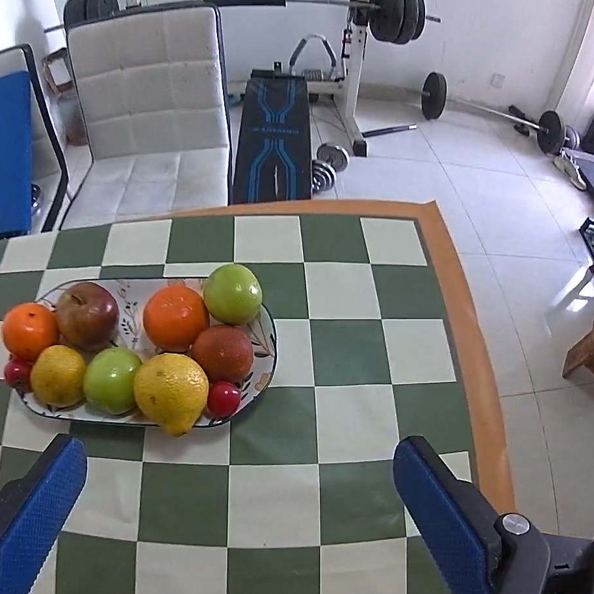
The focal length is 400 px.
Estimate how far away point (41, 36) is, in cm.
136.3
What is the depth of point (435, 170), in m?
1.620
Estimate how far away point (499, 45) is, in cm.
150.1
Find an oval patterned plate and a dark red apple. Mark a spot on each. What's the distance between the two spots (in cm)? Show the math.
Oval patterned plate: pixel (266, 368), depth ≈ 35.9 cm
Dark red apple: pixel (87, 313), depth ≈ 35.1 cm
Difference across the image ≈ 17.1 cm
Depth difference = 35.9 − 35.1 = 0.8 cm
Distance = √(difference across the image² + depth difference²) = √(17.1² + 0.8²) = 17.1 cm
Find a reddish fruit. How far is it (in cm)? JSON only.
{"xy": [222, 352], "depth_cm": 33.2}
